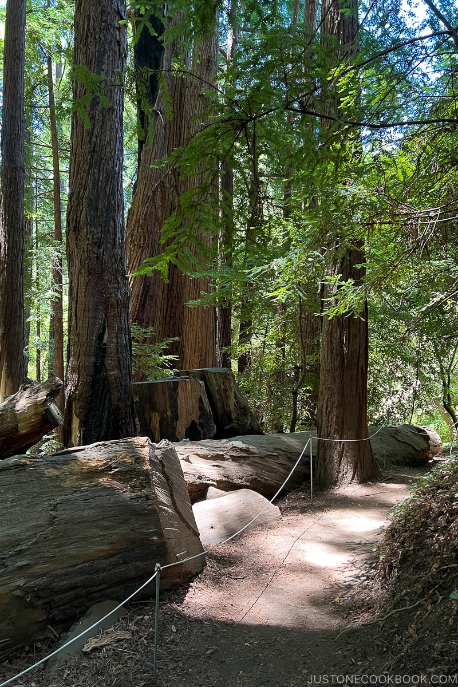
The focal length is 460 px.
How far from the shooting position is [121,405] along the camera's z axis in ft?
18.1

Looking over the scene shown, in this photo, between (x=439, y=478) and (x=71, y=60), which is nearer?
(x=439, y=478)

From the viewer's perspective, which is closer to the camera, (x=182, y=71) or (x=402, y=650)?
(x=402, y=650)

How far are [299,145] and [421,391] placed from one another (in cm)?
689

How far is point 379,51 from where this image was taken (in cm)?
438

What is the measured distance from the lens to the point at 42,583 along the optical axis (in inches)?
121

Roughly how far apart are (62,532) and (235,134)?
10.6ft

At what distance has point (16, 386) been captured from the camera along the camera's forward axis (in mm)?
9883

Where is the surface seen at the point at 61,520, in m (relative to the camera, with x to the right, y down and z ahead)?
(-1.23, 1.30, 3.37)

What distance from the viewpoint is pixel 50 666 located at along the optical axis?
287cm

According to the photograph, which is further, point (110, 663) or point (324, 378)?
point (324, 378)

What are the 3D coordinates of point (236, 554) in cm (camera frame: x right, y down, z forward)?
(8, 216, 470)

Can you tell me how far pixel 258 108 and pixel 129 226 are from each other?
7.20 meters

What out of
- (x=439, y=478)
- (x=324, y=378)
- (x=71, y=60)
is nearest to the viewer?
(x=439, y=478)

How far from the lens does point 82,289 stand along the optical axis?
549 centimetres

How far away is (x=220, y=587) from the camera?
397 cm

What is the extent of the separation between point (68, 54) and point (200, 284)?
5.22 meters

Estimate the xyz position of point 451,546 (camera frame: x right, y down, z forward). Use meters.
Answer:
(1.48, 1.35, 3.05)

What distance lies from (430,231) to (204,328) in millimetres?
7412

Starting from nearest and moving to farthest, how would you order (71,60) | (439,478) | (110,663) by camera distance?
(110,663) < (439,478) < (71,60)

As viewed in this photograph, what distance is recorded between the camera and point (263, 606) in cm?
370

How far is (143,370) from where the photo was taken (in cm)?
788

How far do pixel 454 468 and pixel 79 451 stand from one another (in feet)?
10.2
